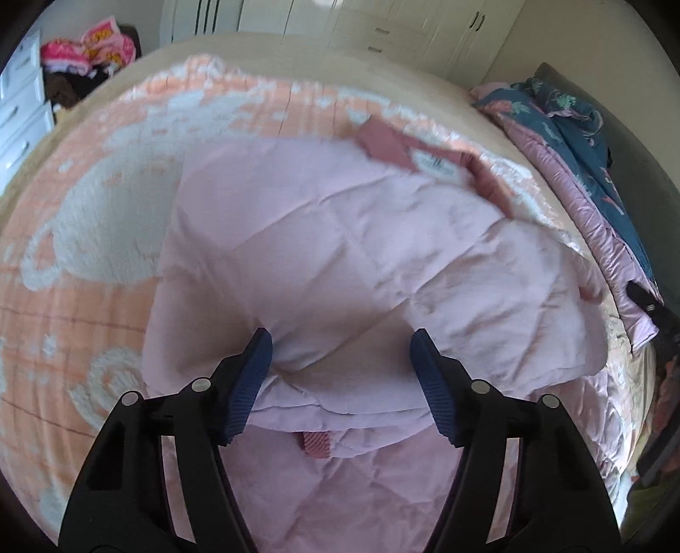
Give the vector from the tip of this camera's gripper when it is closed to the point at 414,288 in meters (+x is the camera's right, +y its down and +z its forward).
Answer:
(0.039, -0.026, 0.001)

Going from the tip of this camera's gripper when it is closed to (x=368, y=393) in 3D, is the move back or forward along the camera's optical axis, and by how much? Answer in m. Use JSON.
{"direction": "back", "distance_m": 0.028}

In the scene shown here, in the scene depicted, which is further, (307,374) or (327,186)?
(327,186)

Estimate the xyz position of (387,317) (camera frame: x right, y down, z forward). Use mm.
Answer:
(23, 22, 120)

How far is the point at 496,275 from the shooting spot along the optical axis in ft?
0.494

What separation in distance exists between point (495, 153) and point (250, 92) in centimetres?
62.1

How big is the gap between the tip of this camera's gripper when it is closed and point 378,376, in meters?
0.032

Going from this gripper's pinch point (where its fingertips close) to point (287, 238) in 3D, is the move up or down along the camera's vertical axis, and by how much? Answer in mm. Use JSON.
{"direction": "up", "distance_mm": 51}

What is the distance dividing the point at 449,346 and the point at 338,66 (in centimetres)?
81.9

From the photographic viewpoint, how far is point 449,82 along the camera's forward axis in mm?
1199

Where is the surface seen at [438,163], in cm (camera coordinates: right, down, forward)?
(13.4, -14.6, 31.8)

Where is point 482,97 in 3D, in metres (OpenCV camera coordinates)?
(0.748, -0.907, 0.997)

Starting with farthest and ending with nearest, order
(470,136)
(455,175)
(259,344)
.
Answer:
(470,136)
(455,175)
(259,344)

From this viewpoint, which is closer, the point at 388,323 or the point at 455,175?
the point at 388,323

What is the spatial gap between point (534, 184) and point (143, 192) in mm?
817

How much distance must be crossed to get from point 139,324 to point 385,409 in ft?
0.533

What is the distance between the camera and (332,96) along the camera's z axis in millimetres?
380

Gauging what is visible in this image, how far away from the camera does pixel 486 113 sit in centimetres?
90.9

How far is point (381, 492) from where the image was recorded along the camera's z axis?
10.4cm

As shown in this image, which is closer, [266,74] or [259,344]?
[259,344]

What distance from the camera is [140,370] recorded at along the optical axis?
123 mm

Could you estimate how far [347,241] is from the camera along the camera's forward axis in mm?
136

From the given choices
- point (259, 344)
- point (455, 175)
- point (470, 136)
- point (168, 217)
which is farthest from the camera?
point (470, 136)

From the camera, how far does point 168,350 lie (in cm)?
9.7

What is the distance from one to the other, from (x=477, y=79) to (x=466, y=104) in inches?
70.36

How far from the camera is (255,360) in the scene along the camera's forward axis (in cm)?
8.9

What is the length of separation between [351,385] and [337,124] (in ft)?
1.174
